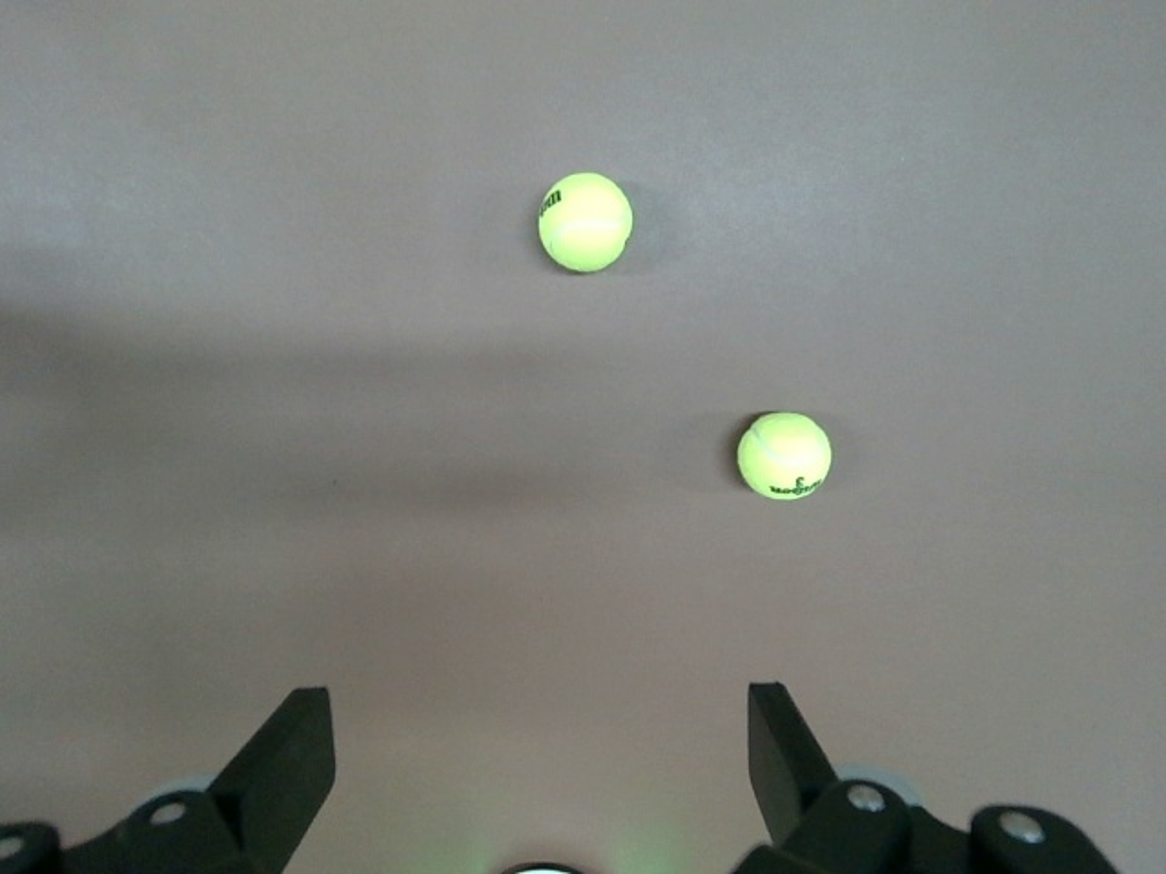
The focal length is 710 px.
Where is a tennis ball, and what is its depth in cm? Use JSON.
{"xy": [585, 217], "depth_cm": 47.9}
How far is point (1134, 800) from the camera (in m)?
0.650
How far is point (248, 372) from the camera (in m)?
0.570
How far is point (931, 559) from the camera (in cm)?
59.8
